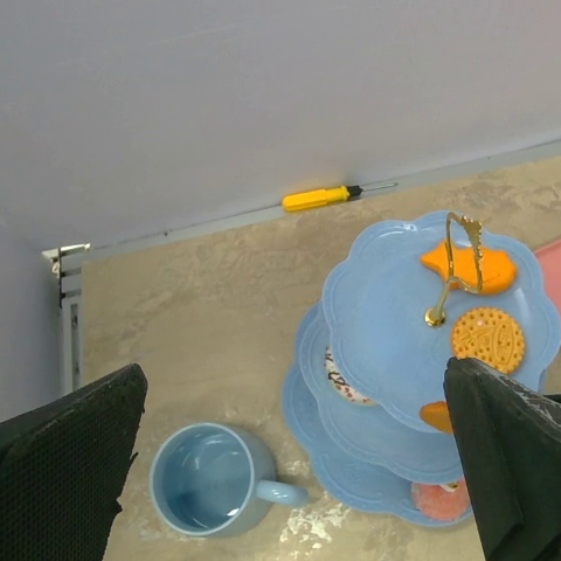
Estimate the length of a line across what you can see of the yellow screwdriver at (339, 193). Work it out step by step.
True size ≈ 14.7 cm
Edge pixels: (282, 205), (395, 183)
Size in pixels = √((395 - 282)² + (205 - 183)²) = 115 px
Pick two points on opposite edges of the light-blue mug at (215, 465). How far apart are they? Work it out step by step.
True size ≈ 10.1 cm
Edge pixels: (196, 424), (245, 530)
Size in pixels = √((245 - 196)² + (530 - 424)²) = 117 px
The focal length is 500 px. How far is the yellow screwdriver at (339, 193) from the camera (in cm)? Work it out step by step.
Distance from the camera = focal length × true size / size in pixels = 500 × 14.7 / 115 = 63.9 cm
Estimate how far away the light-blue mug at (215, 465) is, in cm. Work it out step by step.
Distance from the camera = focal length × true size / size in pixels = 500 × 10.1 / 117 = 43.2 cm
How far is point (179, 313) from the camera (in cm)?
57.6
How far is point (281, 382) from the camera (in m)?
0.536
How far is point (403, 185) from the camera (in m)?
0.635
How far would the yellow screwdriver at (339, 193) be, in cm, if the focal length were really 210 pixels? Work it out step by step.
Distance from the camera = focal length × true size / size in pixels = 210 × 14.7 / 115 = 26.8 cm
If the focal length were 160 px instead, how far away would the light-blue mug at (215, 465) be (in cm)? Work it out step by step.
Distance from the camera = focal length × true size / size in pixels = 160 × 10.1 / 117 = 13.8 cm
